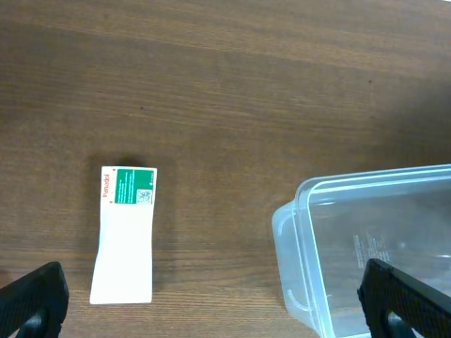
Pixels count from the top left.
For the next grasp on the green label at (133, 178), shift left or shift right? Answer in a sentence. To grasp the green label at (133, 178), the jaws have to slide left.
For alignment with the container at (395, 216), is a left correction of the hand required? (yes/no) no
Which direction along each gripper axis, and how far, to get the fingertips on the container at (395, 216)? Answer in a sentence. The hand-frame displacement from the fingertips to the container at (395, 216) is 207 millimetres right, 131 millimetres down and 222 millimetres forward.
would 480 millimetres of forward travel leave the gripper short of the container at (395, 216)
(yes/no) no
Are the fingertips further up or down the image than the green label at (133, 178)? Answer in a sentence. The fingertips are further down in the image.
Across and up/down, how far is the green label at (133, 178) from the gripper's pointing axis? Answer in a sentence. The in-plane displacement from the gripper axis to the green label at (133, 178) amounts to 77 millimetres left and 60 millimetres down.
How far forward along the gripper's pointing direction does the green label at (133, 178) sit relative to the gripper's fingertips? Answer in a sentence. Measured along the approach axis, the fingertips are short of the green label at (133, 178) by 180 millimetres.
